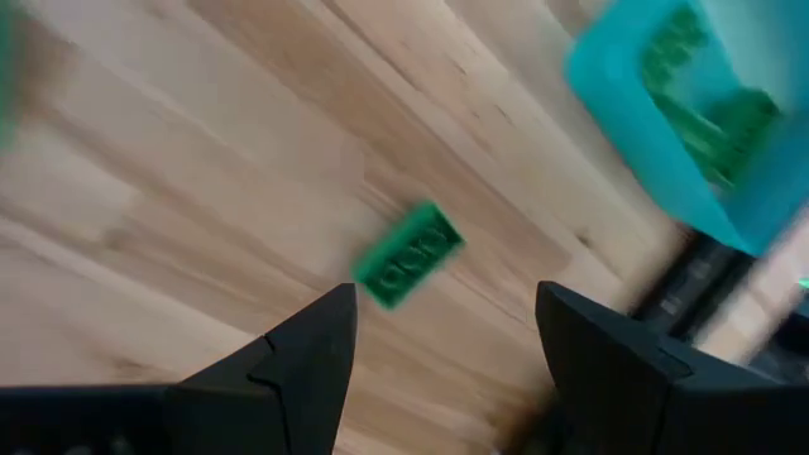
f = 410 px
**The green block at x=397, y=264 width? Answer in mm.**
34 millimetres

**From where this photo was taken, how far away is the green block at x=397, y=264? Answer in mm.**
249 millimetres

